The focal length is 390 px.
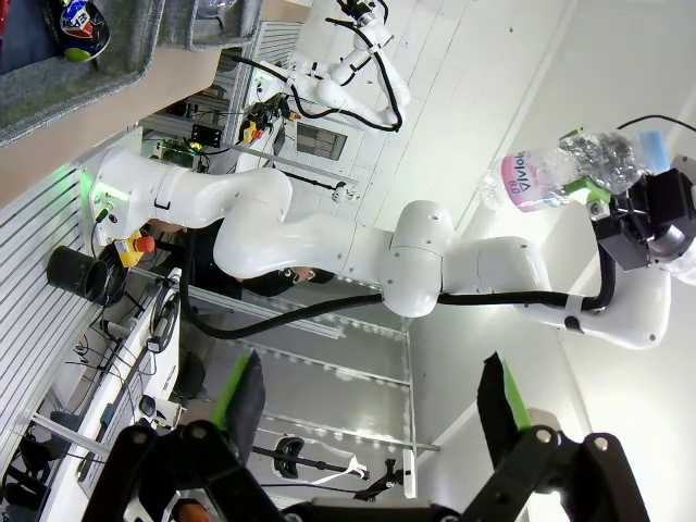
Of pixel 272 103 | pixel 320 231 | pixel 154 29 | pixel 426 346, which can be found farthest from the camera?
pixel 426 346

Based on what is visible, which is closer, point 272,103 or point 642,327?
point 642,327

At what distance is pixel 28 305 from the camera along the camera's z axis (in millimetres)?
525

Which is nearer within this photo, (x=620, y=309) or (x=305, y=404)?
(x=620, y=309)

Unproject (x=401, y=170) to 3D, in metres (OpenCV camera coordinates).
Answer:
(0.434, -0.844, 3.384)

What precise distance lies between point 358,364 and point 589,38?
3291 millimetres

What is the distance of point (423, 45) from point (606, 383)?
2700mm

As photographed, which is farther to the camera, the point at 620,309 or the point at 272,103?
the point at 272,103

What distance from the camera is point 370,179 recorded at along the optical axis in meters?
3.455

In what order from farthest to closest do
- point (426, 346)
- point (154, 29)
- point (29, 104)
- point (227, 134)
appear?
point (426, 346)
point (227, 134)
point (154, 29)
point (29, 104)

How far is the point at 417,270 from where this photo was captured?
641 mm

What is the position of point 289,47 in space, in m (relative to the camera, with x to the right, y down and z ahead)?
(-0.402, -1.407, 2.250)

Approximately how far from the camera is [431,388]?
123.89 inches

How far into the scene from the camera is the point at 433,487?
2.542m

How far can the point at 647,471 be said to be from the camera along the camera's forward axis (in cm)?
106.8

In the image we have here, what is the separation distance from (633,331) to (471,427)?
7.406 feet

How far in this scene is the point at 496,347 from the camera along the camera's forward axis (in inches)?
97.77

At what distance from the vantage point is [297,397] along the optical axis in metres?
3.017

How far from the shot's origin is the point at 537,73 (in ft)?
9.034

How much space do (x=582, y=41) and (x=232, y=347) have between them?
372.5cm

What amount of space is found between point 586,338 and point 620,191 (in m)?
1.797

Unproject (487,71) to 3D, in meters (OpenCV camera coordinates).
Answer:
(1.102, -1.589, 2.820)

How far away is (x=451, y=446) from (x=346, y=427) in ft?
2.782
